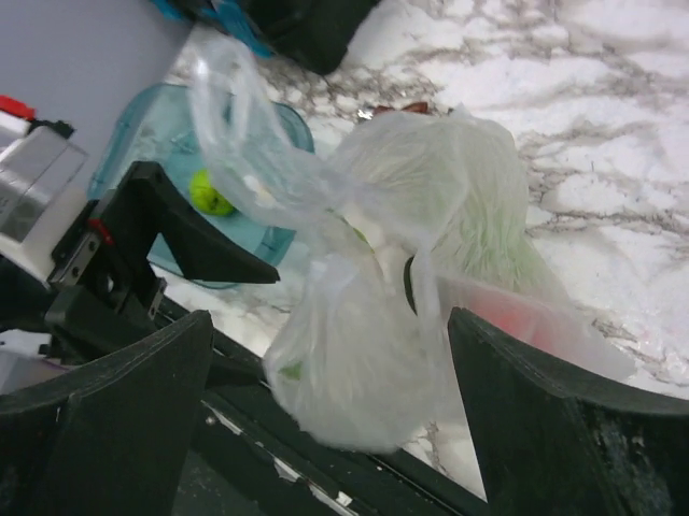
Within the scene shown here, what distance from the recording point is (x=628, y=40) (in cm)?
46.6

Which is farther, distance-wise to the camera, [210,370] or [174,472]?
[210,370]

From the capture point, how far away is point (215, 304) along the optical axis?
0.60m

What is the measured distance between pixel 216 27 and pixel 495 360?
29.87 inches

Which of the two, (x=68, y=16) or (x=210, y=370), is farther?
(x=68, y=16)

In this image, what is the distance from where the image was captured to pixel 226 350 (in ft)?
1.91

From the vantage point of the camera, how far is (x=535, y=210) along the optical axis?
18.26 inches

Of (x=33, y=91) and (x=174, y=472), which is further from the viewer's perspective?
(x=33, y=91)

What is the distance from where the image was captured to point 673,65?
1.451ft

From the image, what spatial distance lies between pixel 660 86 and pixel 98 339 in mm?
558

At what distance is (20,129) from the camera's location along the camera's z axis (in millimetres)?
184

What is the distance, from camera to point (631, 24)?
1.538 feet

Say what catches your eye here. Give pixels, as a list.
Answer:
- lime-green ball [210,194]
- bag [366,355]

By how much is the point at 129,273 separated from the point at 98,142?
61.9cm

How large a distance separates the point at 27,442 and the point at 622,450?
8.5cm

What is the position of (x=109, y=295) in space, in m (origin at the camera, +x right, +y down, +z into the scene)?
(-0.148, 0.022, 0.261)

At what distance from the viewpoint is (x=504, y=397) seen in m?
0.10

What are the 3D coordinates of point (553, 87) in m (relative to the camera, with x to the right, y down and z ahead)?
(0.240, -0.201, 0.486)
